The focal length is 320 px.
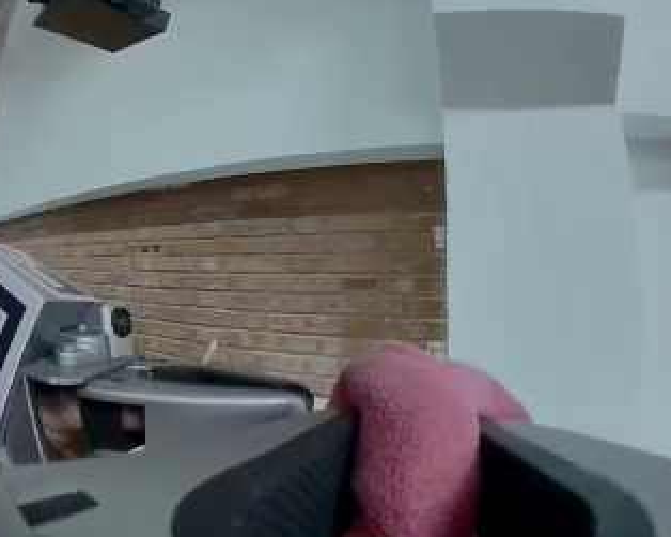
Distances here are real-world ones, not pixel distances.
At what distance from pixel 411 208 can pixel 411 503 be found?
0.811 metres

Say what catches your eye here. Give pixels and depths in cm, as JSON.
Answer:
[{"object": "cloth", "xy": [407, 473], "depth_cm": 8.6}]

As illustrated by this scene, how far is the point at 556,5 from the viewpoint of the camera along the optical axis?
0.410m

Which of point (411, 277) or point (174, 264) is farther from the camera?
point (174, 264)

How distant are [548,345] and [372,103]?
700 millimetres

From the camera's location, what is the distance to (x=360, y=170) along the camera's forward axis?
90.2 centimetres

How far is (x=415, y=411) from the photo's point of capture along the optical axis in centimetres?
9.4

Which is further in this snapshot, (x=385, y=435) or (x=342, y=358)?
(x=342, y=358)

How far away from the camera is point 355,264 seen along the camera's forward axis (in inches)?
34.98

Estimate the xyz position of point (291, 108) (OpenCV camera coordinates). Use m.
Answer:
(-0.136, -0.442, 0.857)

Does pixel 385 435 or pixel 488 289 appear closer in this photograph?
pixel 385 435

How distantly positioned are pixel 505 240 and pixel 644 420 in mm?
478

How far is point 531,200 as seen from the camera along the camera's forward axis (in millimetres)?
551

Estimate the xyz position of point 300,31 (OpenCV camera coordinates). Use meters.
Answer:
(-0.143, -0.731, 0.882)

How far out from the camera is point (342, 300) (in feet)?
2.942

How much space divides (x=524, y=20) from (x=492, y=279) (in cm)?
52.6

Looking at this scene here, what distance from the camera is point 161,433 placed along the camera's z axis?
13.9 cm

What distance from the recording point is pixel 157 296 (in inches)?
46.51
